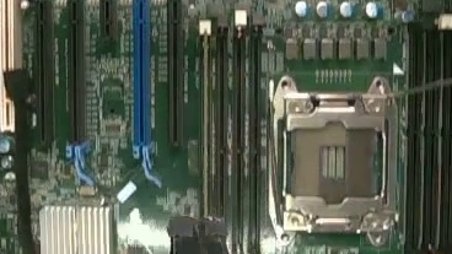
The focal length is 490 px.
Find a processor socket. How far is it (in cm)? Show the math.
Pixel: (335, 138)
Edges: (334, 93), (334, 232)
Size in pixels = 232 − 93 = 139 px
Real size ≈ 8.4 cm
Depth = focal length × real size ÷ size in pixels = 490 × 8.4 ÷ 139 = 29.6 cm
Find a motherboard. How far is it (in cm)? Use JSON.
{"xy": [279, 82], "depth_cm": 29.5}
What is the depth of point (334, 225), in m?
0.292
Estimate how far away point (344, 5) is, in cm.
28.3
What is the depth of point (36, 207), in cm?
31.0
